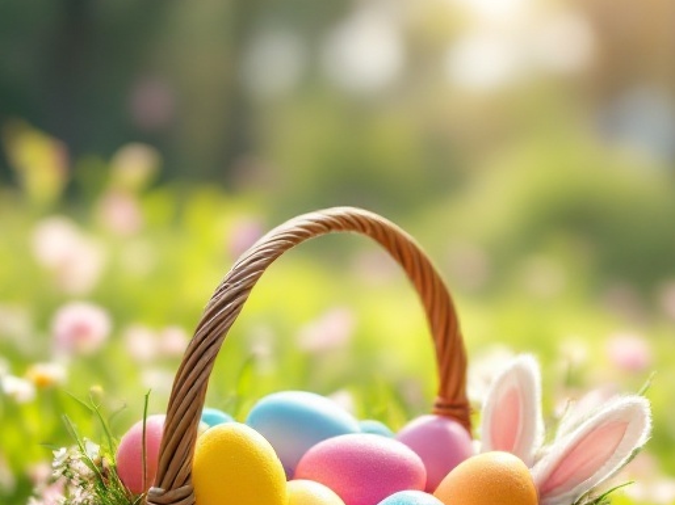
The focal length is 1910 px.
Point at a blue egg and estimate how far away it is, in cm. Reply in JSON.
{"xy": [300, 423], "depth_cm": 83.3}
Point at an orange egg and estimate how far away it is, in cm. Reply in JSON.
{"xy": [490, 499], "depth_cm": 77.2}
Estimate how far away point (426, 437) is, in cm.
85.7
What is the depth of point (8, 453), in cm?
101.5
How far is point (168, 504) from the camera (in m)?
0.71
